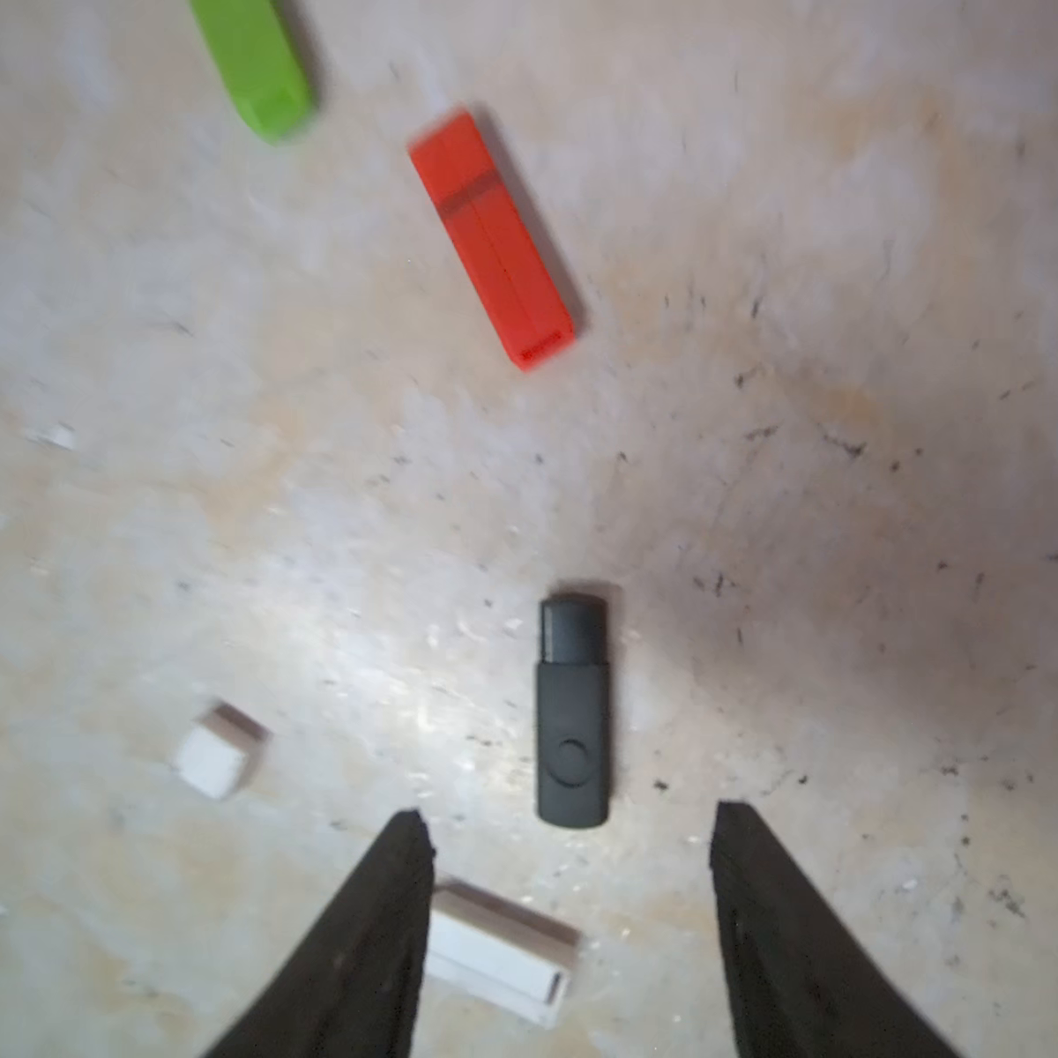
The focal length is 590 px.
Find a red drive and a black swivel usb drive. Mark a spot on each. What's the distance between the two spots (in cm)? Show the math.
Red drive: pixel (490, 240), depth ~ 14.0 cm
Black swivel usb drive: pixel (574, 711), depth ~ 14.6 cm
Offset in the image plane ~ 10.8 cm
Depth offset = 14.6 - 14.0 = 0.6 cm
Straight-line distance = sqrt(offset in the image plane**2 + depth offset**2) = sqrt(10.8**2 + 0.6**2) = 10.8 cm
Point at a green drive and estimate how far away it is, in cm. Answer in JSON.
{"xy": [252, 63], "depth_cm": 14.3}
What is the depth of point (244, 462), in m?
0.163
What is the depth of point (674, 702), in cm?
15.2
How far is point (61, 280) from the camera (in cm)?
16.5
